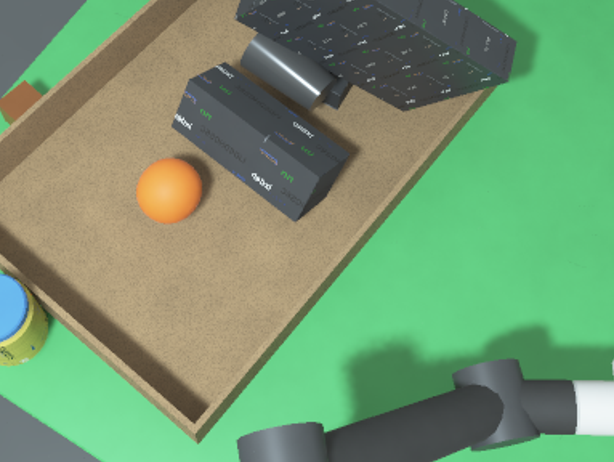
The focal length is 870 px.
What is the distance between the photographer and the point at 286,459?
622 mm

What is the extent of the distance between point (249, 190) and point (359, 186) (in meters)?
0.138

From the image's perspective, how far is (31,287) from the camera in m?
0.939

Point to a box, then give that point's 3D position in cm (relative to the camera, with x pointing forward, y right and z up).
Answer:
[258, 140], at (99.8, -5.6, 10.4)

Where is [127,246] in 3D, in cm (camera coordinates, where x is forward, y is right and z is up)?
(103.9, -21.5, -1.8)

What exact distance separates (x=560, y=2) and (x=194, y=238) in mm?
618

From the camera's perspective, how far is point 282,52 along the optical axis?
40.83 inches

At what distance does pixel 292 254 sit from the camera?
1.049 meters

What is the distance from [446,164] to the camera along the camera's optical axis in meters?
1.111

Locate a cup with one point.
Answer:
[287,71]

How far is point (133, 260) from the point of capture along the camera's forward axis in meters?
1.033

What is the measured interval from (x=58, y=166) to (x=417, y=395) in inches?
20.20

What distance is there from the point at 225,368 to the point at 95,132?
0.344 m

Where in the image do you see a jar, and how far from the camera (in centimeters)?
[0,320], 89.3 centimeters

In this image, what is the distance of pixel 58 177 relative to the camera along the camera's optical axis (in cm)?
106.5

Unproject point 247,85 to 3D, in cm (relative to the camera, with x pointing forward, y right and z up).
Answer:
(104.9, -7.2, 17.7)

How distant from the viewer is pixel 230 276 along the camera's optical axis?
1034mm
